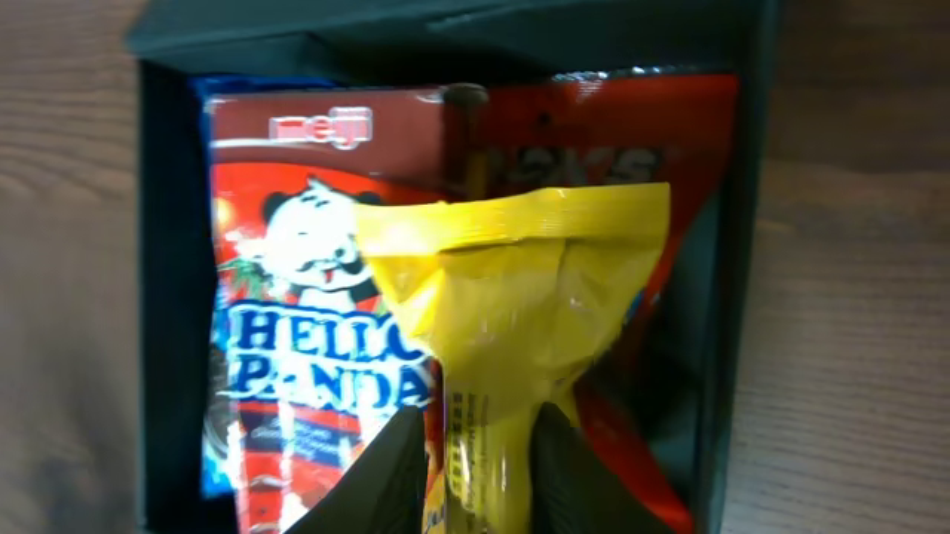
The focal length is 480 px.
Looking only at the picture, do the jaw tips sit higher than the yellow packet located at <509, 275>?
No.
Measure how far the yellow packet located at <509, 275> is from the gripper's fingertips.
The separation between the fingertips and the yellow packet located at <509, 275> measures 3.5 cm.
